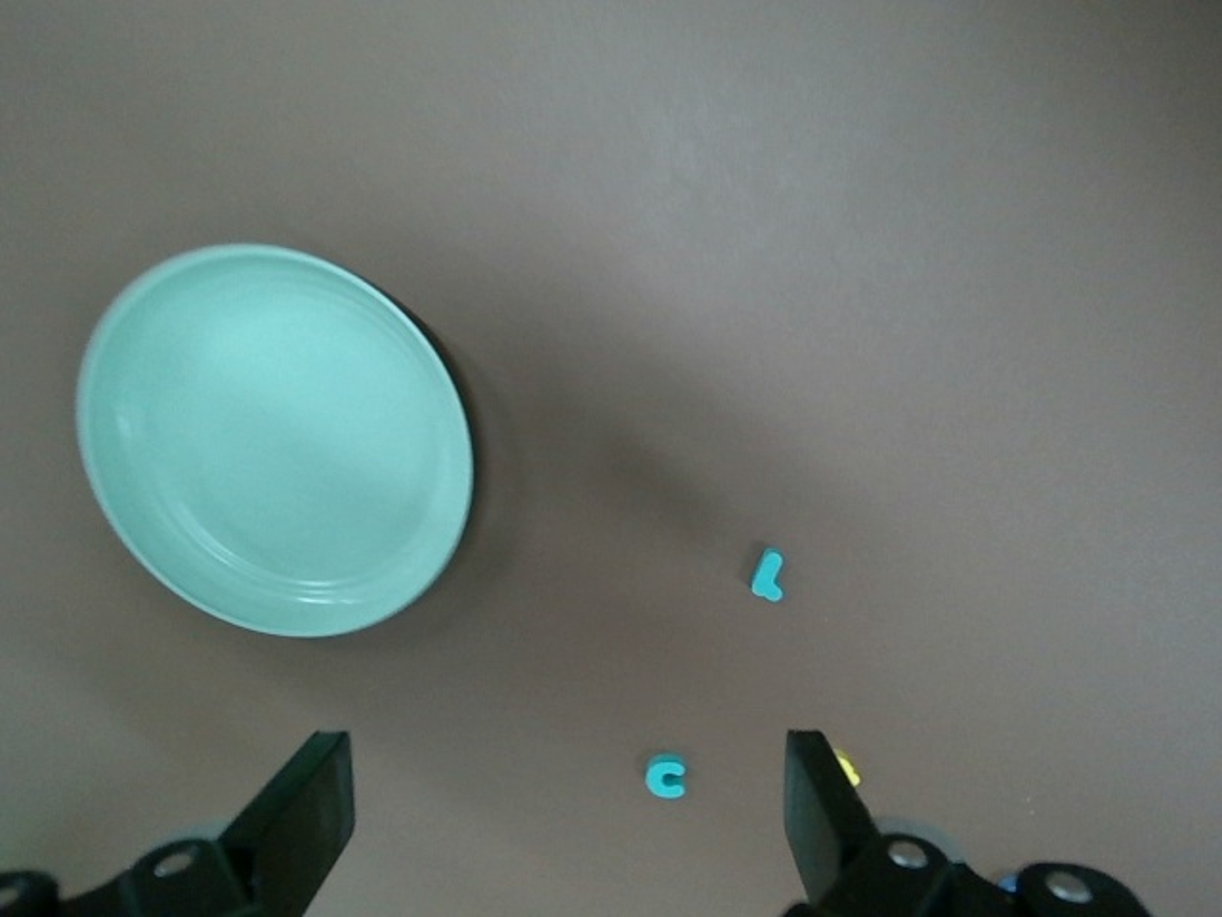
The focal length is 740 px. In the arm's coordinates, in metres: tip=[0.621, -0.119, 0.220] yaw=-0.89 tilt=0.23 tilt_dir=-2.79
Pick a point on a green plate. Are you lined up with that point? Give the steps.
Green plate: at (273, 434)
Where the gripper would land: (628, 456)
Offset right in the picture ≈ -0.184 m
Offset up in the picture ≈ 0.013 m
Picture right, in the arm's axes = (cos(yaw), sin(yaw)) = (cos(-0.89), sin(-0.89)) = (0.629, -0.777)
Picture up, in the arm's axes = (-sin(yaw), cos(yaw)) = (0.777, 0.629)
Move = offset right × picture right + offset up × picture up = -0.184 × (0.629, -0.777) + 0.013 × (0.777, 0.629) = (-0.106, 0.151) m
Target = tip + move = (0.621, -0.119) + (-0.106, 0.151) = (0.515, 0.032) m
Distance to move = √((-0.106)² + 0.151²) = 0.184 m
Lined up (within 0.02 m)? 0.184 ≥ 0.02, so no
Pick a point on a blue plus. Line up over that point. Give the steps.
Blue plus: at (663, 772)
Where the gripper would land: (628, 456)
Offset right in the picture ≈ 0.018 m
Offset up in the picture ≈ -0.184 m
Picture right, in the arm's axes = (cos(yaw), sin(yaw)) = (cos(-0.89), sin(-0.89)) = (0.629, -0.777)
Picture up, in the arm's axes = (-sin(yaw), cos(yaw)) = (0.777, 0.629)
Move = offset right × picture right + offset up × picture up = 0.018 × (0.629, -0.777) + (-0.184) × (0.777, 0.629) = (-0.132, -0.130) m
Target = tip + move = (0.621, -0.119) + (-0.132, -0.130) = (0.489, -0.249) m
Distance to move = √((-0.132)² + (-0.130)²) = 0.185 m
Lined up already (within 0.02 m)? 0.185 ≥ 0.02, so no
